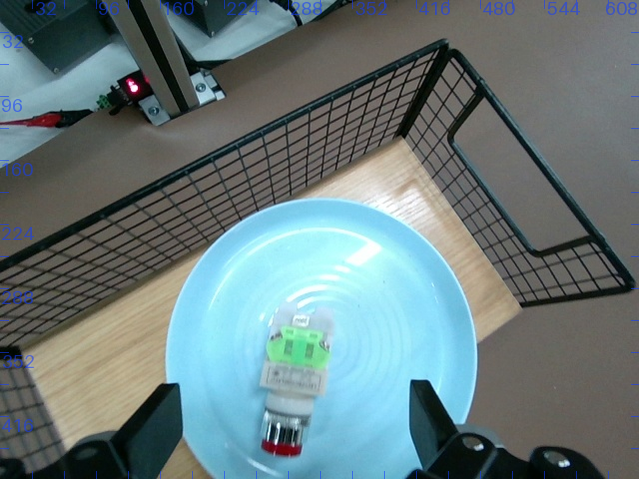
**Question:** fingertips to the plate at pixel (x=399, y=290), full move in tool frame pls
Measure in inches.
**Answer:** 2.4 inches right, 0.9 inches up, 3.8 inches forward

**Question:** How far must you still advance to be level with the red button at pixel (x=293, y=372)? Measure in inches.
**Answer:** approximately 1.8 inches

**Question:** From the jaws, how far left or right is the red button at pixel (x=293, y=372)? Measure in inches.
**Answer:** 0.2 inches left

